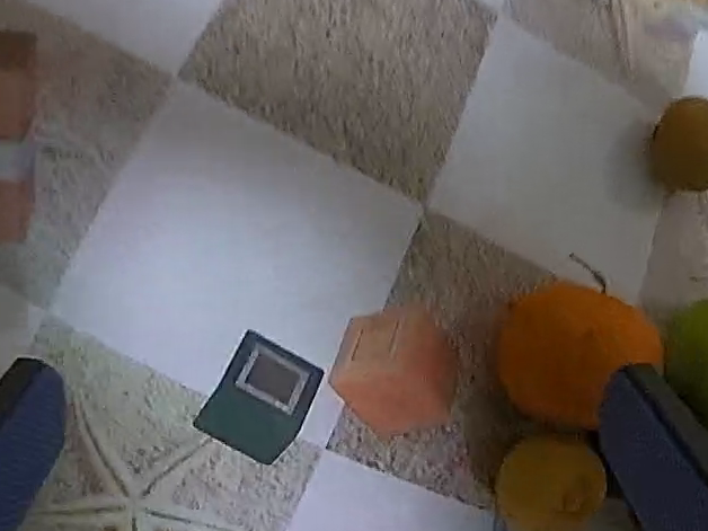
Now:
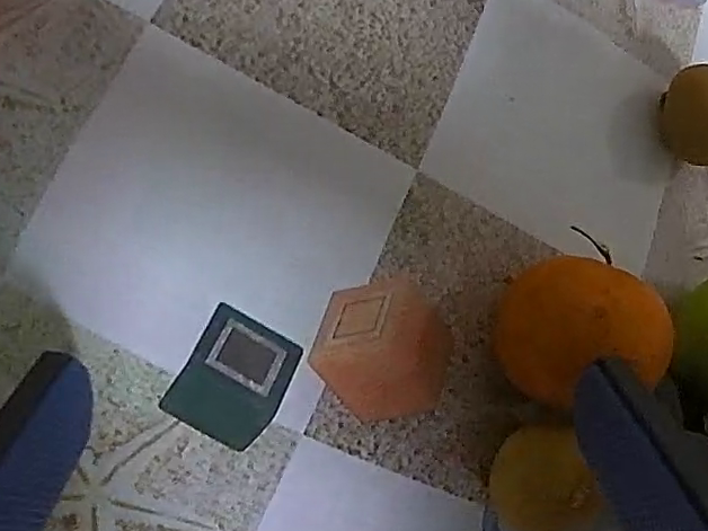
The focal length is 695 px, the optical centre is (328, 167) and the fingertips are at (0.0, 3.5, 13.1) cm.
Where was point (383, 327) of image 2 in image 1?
[397, 350]
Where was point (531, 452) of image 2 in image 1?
[531, 464]
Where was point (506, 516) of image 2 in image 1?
[513, 523]
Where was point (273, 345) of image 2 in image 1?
[296, 368]
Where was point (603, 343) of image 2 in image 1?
[594, 365]
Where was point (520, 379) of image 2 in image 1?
[519, 398]
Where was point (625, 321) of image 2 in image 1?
[612, 345]
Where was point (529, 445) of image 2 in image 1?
[529, 457]
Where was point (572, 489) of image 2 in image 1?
[567, 496]
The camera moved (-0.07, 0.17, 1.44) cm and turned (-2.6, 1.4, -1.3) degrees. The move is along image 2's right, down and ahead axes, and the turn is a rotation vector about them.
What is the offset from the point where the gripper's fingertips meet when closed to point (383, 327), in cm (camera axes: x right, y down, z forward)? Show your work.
In image 1: (397, 350)
Lens distortion: small
Corrected for the turn = (397, 350) rotated by (2.6, -1.4, 1.3) degrees = (375, 318)
Shift in y = 318 - 327 = -9 px, too small to triangulate
Estimated depth ≈ 14.4 cm
Right of the camera = (x - centre x) · depth / focal length = (383 - 328) · 14.4 / 695 = 1.1 cm
Down from the camera = (y - centre y) · depth / focal length = (327 - 167) · 14.4 / 695 = 3.3 cm
Offset = (right, down, depth) - fingertips = (1.1, 3.3, 14.4) - (0.0, 3.5, 13.1) = (1.1, -0.2, 1.3) cm
If I closed now, would that point be between the fingertips? maybe
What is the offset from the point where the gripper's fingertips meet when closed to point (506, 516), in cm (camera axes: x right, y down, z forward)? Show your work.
In image 1: (513, 523)
Lens distortion: too large to triangulate
Estimated depth ≈ 12.9 cm
Right of the camera ≈ 3.7 cm
Down from the camera ≈ 7.3 cm
Offset = (right, down, depth) - fingertips = (3.7, 7.3, 12.9) - (0.0, 3.5, 13.1) = (3.7, 3.8, -0.2) cm
If I closed now, would that point be between the fingertips? no
